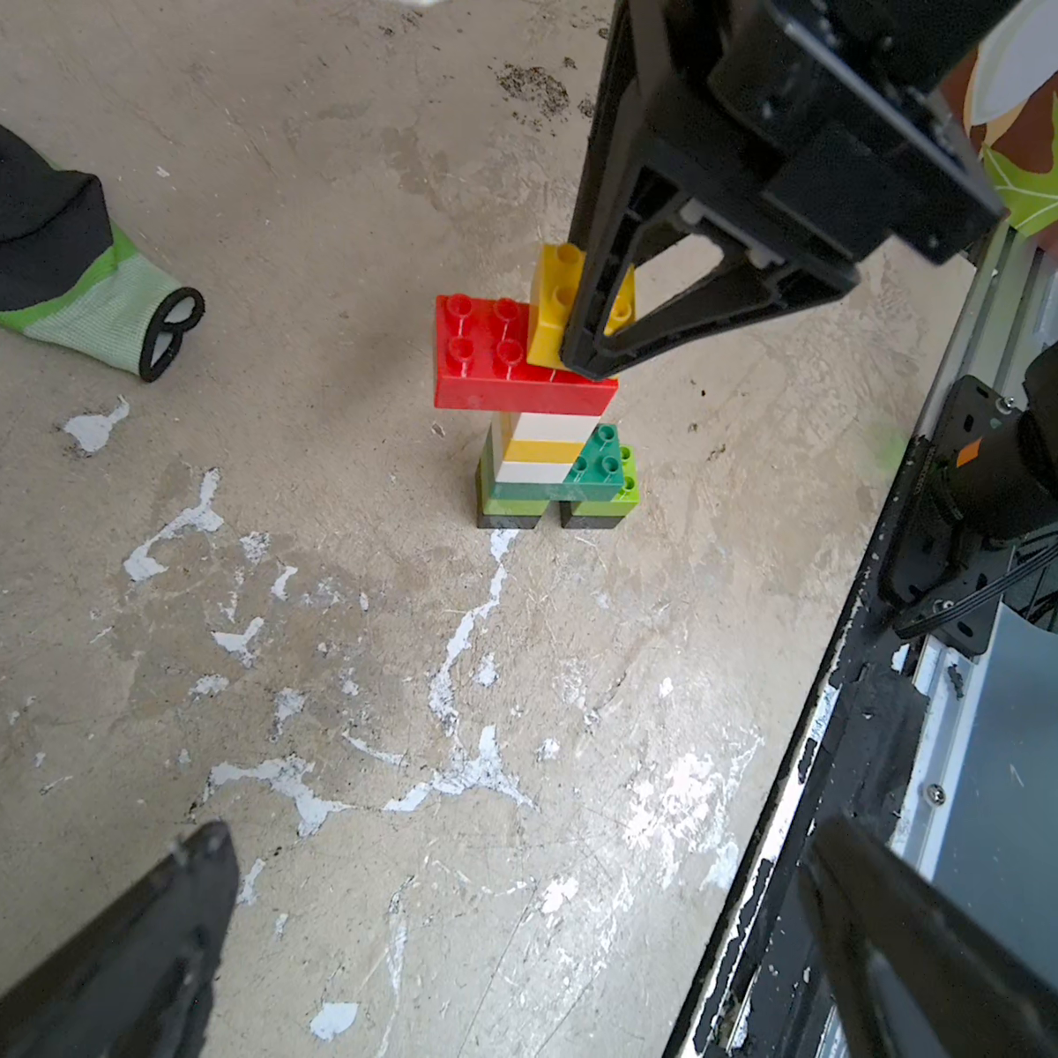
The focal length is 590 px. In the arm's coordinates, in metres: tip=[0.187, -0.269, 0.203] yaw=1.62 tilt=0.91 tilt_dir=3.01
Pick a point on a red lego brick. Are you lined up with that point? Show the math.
Red lego brick: pixel (486, 380)
Going straight down, the gripper lands at: (440, 821)
Gap right in the image ≈ -0.003 m
Gap up in the image ≈ 0.128 m
Image right, in the arm's axes = (cos(yaw), sin(yaw)) = (cos(1.62), sin(1.62)) = (-0.049, 0.999)
Image up, in the arm's axes = (-sin(yaw), cos(yaw)) = (-0.999, -0.049)
Move = gap right * image right + gap up * image up = -0.003 * (-0.049, 0.999) + 0.128 * (-0.999, -0.049) = (-0.128, -0.009) m
Goal = tip + move = (0.187, -0.269) + (-0.128, -0.009) = (0.059, -0.278) m
Length of the move = sqrt((-0.128)^2 + (-0.009)^2) = 0.128 m
Lined up (within 0.02 m)? 0.128 >= 0.02, so no
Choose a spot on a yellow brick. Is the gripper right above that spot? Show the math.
Yellow brick: pixel (556, 277)
Going straight down, the gripper lands at: (440, 821)
Gap right in the image ≈ 0.014 m
Gap up in the image ≈ 0.147 m
Image right, in the arm's axes = (cos(yaw), sin(yaw)) = (cos(1.62), sin(1.62)) = (-0.049, 0.999)
Image up, in the arm's axes = (-sin(yaw), cos(yaw)) = (-0.999, -0.049)
Move = gap right * image right + gap up * image up = 0.014 * (-0.049, 0.999) + 0.147 * (-0.999, -0.049) = (-0.148, 0.007) m
Goal = tip + move = (0.187, -0.269) + (-0.148, 0.007) = (0.039, -0.262) m
Length of the move = sqrt((-0.148)^2 + 0.007^2) = 0.148 m
Lined up (within 0.02 m)? 0.148 >= 0.02, so no
